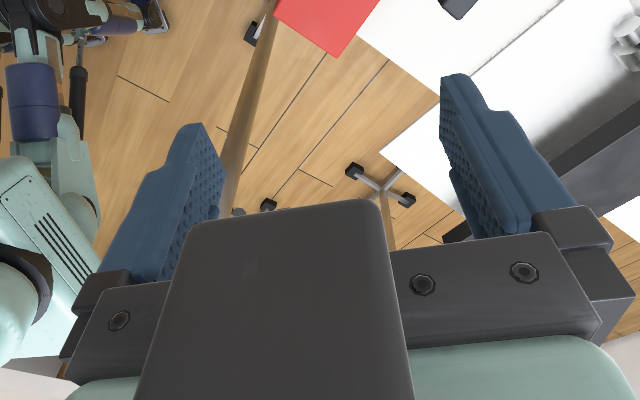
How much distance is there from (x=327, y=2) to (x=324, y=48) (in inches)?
1.31

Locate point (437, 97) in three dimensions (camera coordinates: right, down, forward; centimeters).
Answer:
(36.6, -31.9, 115.7)

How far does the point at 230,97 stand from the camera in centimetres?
116.5

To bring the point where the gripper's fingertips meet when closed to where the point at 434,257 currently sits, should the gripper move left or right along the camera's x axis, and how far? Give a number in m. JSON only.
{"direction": "right", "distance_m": 0.021}

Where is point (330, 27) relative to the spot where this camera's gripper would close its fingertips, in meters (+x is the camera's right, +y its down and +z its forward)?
(0.007, -0.100, 0.123)

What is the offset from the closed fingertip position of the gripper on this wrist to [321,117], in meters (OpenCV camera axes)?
(0.004, -0.240, 1.057)

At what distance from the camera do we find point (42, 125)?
0.579 m

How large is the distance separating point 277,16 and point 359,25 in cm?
6.1

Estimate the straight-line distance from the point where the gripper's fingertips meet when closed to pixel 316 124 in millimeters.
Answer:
1099

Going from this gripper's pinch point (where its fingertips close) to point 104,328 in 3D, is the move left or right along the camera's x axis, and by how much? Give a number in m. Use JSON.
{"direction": "left", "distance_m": 0.045}

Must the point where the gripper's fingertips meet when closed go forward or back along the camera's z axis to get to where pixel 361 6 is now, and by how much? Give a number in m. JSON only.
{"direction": "forward", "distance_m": 0.113}

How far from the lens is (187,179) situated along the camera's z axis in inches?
5.00

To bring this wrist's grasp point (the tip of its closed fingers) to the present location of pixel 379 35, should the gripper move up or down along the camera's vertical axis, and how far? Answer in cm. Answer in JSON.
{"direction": "up", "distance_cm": 12.1}

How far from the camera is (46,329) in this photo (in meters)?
0.528

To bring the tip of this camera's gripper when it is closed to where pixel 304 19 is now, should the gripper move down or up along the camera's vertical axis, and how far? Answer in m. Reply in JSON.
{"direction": "up", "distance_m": 0.104}

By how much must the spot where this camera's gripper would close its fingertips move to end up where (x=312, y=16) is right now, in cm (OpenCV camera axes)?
(-0.7, -10.5, 11.8)

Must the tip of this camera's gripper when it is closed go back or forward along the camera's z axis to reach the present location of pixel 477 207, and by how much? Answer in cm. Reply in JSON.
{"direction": "back", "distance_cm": 4.0}

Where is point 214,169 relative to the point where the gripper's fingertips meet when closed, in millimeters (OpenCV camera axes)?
(-46, 17, 1)

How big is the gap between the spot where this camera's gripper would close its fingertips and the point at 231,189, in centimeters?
27.6
